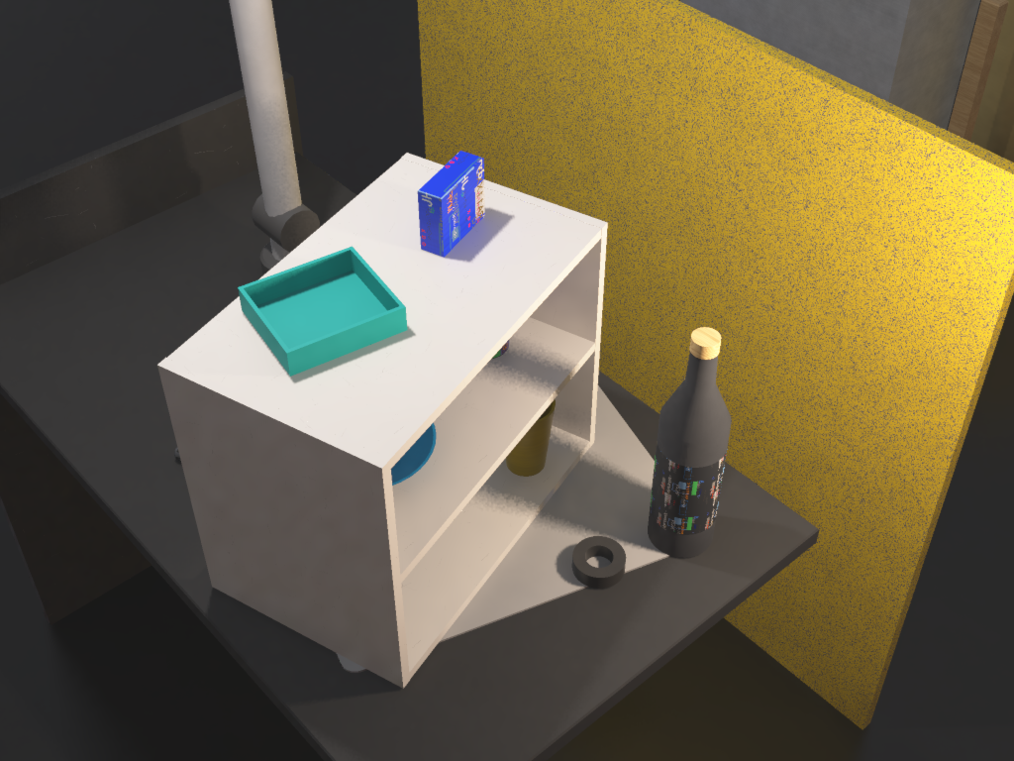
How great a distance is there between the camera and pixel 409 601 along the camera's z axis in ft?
4.779

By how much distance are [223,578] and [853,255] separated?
87.0cm

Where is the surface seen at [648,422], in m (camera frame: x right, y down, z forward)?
(0.178, 0.053, 1.679)

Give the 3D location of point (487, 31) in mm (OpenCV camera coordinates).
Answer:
(-30, -539, 2057)

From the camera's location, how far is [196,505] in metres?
1.390

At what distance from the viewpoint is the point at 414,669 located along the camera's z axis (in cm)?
139.9

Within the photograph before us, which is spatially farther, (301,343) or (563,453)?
(563,453)

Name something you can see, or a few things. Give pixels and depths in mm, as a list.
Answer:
- bottle [690,455]: 1402 mm
- box [452,203]: 1351 mm

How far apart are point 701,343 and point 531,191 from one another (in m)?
0.893

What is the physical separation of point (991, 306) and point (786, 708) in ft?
2.936

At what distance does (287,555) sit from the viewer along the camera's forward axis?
4.425ft

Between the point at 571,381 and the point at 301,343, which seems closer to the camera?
the point at 301,343

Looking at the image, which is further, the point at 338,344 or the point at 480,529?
the point at 480,529

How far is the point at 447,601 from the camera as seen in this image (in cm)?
145.7

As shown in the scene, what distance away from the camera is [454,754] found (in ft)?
4.384

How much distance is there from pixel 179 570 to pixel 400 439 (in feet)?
1.491

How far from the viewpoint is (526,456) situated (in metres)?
1.562

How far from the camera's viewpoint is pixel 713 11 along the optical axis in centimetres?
327.1
